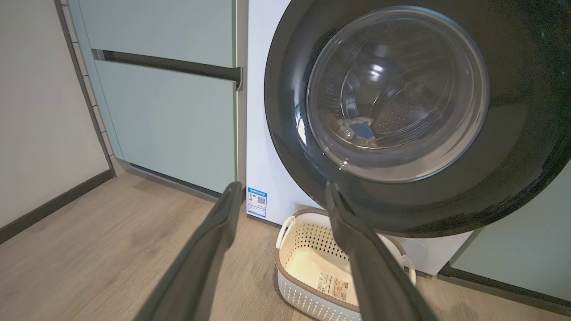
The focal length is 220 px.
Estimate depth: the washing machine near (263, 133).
55.6 cm
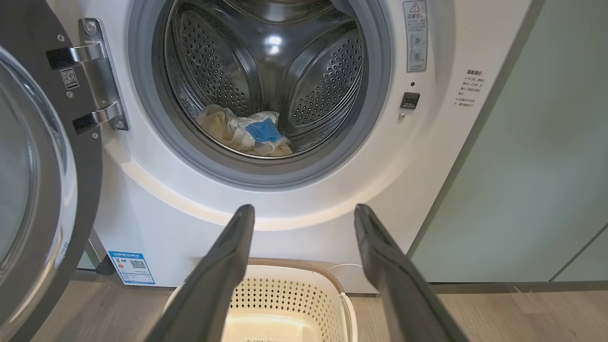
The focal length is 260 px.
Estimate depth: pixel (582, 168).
40.4 cm
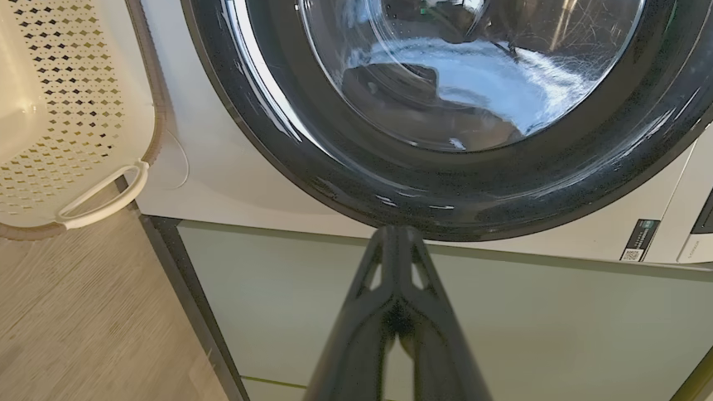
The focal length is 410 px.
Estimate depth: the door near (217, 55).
38.0 cm
